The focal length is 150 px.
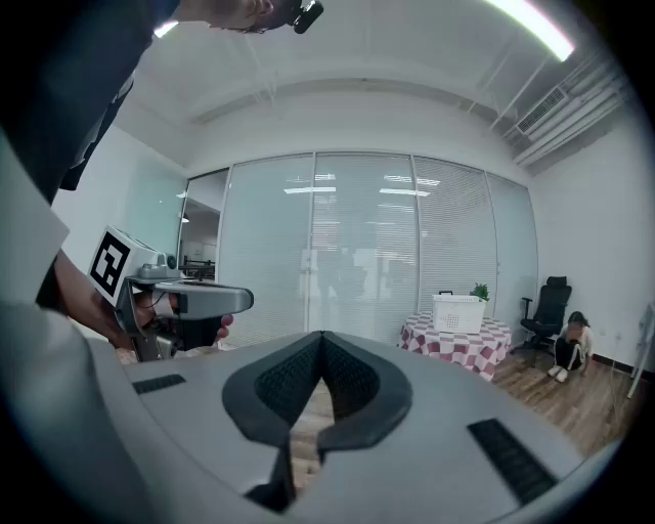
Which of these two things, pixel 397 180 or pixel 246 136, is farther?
pixel 246 136

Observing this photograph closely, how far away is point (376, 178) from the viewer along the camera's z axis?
4.970 ft

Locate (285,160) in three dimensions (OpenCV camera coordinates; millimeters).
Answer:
(-498, -1161, 1622)

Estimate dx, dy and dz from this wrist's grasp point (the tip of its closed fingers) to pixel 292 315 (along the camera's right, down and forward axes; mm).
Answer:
(-349, 538, 1396)

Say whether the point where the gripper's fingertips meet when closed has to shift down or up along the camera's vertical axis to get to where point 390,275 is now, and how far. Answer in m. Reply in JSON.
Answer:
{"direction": "down", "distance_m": 0.122}

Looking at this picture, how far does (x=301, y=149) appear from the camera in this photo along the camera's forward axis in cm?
158.9

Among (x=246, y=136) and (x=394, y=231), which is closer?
(x=394, y=231)

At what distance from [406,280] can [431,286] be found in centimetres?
27.7

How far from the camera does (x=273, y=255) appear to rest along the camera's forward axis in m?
1.559

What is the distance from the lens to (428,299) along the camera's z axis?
1.377m

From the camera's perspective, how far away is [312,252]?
152.9 cm

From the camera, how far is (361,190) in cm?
152.1

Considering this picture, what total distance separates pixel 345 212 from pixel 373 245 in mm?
431

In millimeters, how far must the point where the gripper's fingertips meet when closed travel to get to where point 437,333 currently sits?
1121

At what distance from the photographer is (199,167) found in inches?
69.88

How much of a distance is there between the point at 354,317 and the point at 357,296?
0.219 metres

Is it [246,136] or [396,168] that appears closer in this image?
[396,168]

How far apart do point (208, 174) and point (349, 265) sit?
7.754ft

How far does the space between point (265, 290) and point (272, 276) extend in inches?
6.53

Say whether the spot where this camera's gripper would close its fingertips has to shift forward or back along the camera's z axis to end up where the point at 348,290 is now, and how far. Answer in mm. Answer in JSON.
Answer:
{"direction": "forward", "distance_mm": 1370}

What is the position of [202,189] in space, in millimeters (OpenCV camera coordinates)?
(-1839, -1005, 1801)

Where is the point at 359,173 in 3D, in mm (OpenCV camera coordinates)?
(354, -917, 1535)

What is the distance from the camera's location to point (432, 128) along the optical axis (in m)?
1.451

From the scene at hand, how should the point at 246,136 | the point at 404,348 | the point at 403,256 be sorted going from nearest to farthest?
the point at 404,348 → the point at 403,256 → the point at 246,136

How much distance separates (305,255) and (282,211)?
54.0 cm

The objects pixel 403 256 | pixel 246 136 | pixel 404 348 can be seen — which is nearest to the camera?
pixel 404 348

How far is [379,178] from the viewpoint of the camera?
1511 mm
